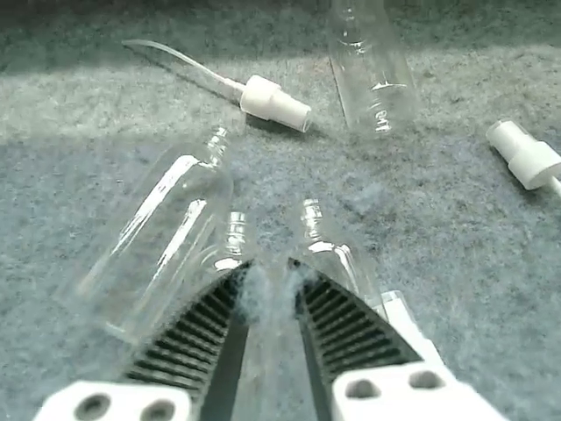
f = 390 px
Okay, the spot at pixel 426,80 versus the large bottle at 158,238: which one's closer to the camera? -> the large bottle at 158,238
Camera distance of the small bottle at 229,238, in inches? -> 8.3 inches
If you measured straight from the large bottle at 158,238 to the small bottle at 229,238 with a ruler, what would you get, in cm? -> 3.8 centimetres
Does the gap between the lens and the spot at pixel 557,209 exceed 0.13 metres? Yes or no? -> yes
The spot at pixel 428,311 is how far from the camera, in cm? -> 19.1 centimetres
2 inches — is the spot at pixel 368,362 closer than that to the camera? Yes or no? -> no
